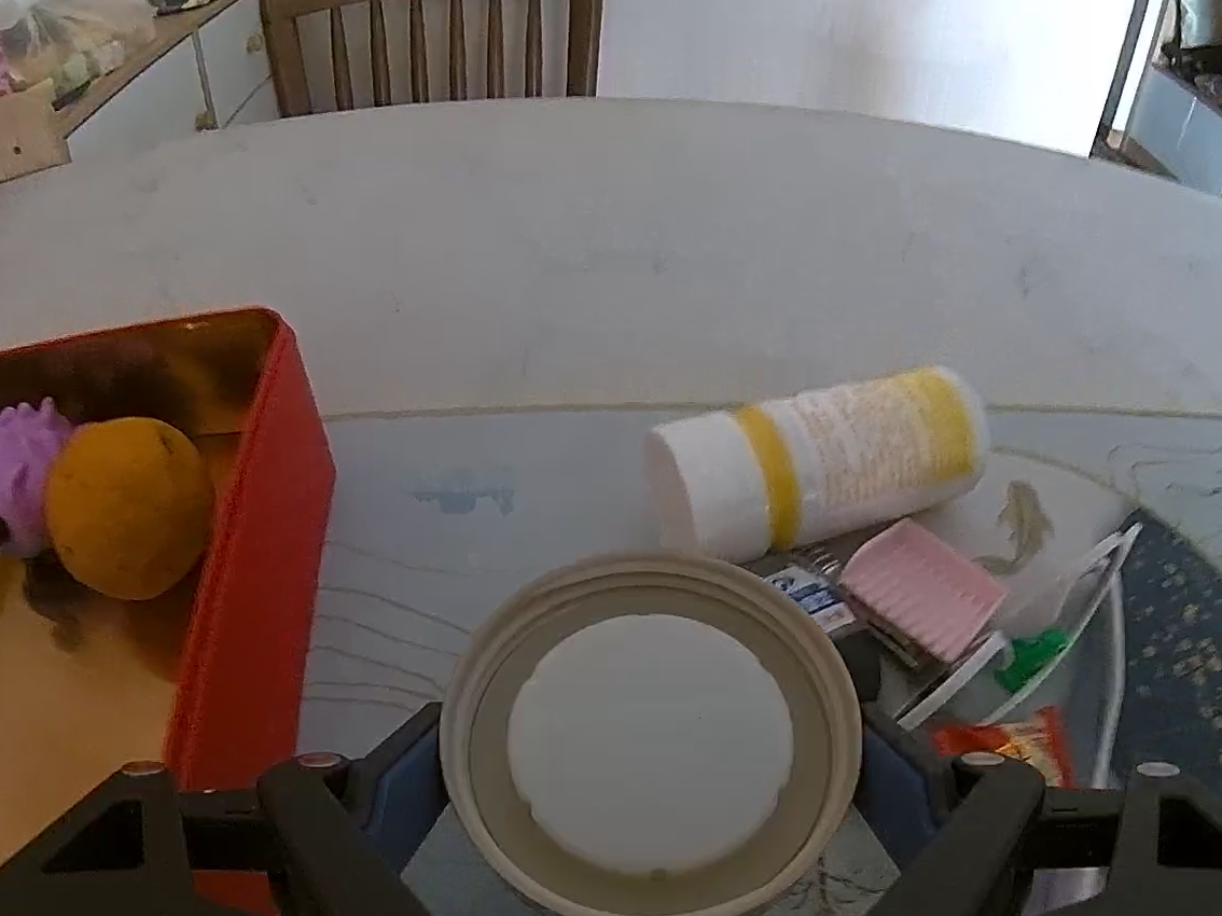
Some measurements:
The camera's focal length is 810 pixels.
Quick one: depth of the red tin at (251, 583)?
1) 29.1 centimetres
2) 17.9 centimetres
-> 2
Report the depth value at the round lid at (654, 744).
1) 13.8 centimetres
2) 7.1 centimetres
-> 1
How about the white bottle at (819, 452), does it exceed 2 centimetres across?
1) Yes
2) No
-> 1
